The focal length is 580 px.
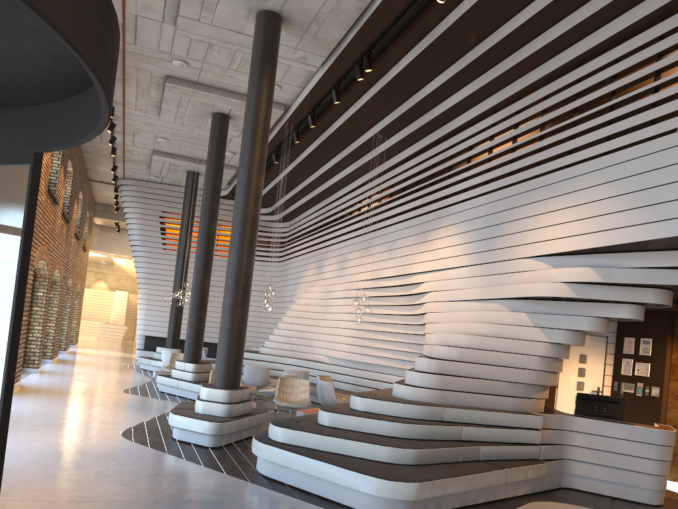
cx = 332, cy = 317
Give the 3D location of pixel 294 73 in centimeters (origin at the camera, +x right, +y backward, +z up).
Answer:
(-67, -1036, 433)

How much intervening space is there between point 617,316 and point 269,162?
11.1 metres

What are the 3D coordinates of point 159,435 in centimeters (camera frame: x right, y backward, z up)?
(-233, -786, -159)

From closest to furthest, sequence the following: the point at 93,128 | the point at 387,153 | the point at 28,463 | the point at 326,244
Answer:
the point at 93,128
the point at 28,463
the point at 387,153
the point at 326,244

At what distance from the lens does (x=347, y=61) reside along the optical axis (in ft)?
30.5

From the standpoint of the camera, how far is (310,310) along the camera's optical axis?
613 inches

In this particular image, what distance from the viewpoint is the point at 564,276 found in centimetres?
694

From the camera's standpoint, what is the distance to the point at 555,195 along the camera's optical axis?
23.7ft

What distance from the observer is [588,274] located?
22.0ft

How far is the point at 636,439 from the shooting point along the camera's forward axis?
22.9ft

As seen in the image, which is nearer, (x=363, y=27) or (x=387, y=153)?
(x=363, y=27)

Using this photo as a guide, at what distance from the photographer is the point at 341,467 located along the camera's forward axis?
18.0 ft

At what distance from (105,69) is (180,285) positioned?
15.4 meters

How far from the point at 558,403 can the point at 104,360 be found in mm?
14381

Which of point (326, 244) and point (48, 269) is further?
point (326, 244)

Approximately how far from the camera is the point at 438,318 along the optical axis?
9.46 metres

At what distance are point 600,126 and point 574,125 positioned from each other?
48 cm

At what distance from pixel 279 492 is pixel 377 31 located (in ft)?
21.1

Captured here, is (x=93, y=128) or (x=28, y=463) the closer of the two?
(x=93, y=128)

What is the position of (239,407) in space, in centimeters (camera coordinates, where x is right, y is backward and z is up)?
(-127, -797, -122)

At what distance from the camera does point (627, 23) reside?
6.26 metres

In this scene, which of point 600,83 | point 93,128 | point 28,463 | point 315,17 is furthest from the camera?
point 315,17

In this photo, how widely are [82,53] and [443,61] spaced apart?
756 cm
